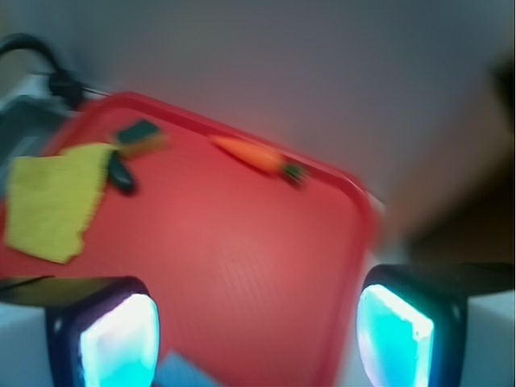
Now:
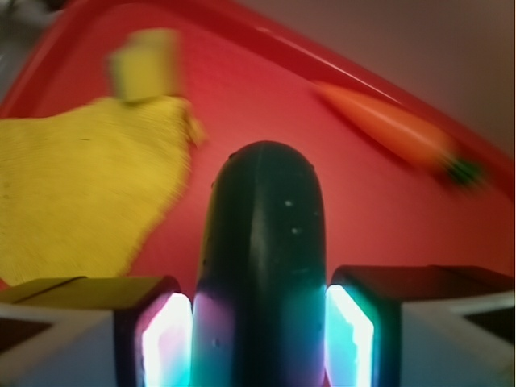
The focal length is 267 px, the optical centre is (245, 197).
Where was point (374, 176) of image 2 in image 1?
[246, 180]
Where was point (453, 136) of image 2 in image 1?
[288, 155]
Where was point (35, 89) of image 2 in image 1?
[67, 146]
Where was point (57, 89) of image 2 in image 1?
[78, 147]
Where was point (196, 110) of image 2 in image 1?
[151, 154]
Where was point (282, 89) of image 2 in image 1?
[196, 143]
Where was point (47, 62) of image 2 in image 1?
[75, 133]
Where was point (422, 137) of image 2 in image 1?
[266, 155]
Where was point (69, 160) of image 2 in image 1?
[81, 178]
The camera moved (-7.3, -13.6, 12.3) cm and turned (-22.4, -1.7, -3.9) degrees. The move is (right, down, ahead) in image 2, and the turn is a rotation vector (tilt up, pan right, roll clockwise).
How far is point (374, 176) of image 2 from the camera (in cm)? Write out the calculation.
Same point in image 1: (246, 180)
Lens distortion: small
Without the rotation = (246, 180) rotated by (22.4, 1.7, 3.9) degrees = (260, 67)
Shift in x = 260 − 374 = -114 px
Pixels from centre = 260 − 245 = 15 px
Depth = (focal length × move right − pixels from centre × move ahead) / shift = (267 × (-7.3) − 15 × 12.3) / (-114) = (-1949.1 − 184.5) / (-114) = -2133.6 / (-114) = 18.7 cm
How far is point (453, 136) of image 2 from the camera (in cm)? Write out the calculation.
Same point in image 1: (288, 155)
Lens distortion: too large to triangulate
Depth ≈ 17.7 cm
